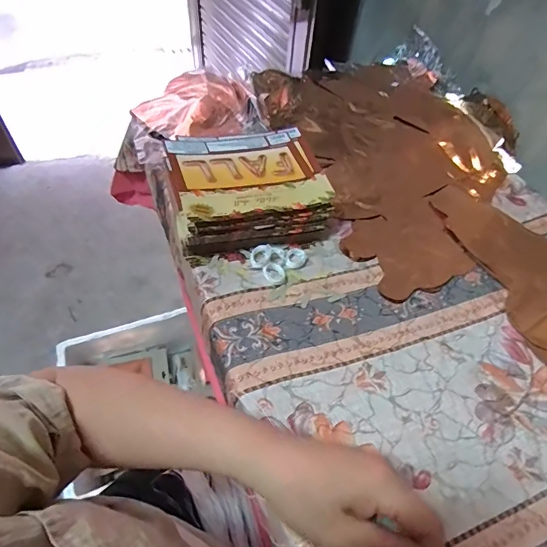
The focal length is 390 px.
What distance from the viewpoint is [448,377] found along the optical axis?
46.3 centimetres

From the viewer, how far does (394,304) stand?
52.3 cm

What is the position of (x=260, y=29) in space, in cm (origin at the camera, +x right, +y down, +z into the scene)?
(-5.4, -102.6, 165.2)

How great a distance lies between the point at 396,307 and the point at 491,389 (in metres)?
0.14

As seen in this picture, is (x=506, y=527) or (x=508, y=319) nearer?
(x=506, y=527)

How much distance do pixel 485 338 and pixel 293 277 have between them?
0.25 metres

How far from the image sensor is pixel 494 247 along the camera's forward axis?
588mm

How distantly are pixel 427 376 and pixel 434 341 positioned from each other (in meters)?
0.05

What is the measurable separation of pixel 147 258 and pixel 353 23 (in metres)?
0.96

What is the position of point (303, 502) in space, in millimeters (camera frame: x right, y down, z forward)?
(18, 143, 245)

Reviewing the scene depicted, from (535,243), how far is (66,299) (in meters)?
1.29

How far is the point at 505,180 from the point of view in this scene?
685 mm

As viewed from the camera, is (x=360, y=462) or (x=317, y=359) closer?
(x=360, y=462)

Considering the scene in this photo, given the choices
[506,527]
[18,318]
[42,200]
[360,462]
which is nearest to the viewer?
[360,462]

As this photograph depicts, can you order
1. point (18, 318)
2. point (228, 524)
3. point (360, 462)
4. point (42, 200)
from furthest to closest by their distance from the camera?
point (42, 200) > point (18, 318) > point (228, 524) > point (360, 462)

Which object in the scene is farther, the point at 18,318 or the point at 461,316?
the point at 18,318

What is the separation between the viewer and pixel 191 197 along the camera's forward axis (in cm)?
49.6

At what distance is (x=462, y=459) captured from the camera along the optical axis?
0.41 m

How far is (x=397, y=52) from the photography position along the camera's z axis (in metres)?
0.86

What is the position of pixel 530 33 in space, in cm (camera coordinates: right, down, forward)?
(40.1, -37.4, 61.2)

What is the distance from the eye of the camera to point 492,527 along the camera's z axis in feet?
1.22

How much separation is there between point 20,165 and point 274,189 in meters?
1.50

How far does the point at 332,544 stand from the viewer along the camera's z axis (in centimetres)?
23.5
